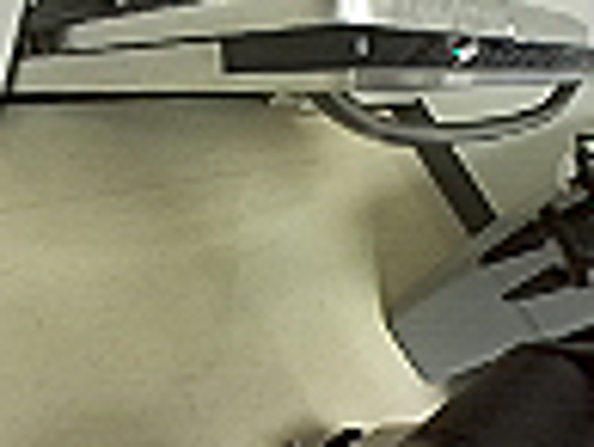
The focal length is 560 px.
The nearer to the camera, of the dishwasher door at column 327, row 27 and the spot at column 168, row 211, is the dishwasher door at column 327, row 27.
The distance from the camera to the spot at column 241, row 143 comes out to 138 centimeters.
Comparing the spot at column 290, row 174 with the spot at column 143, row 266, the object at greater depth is the spot at column 290, row 174.
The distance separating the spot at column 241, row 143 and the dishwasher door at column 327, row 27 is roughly 95 centimeters.
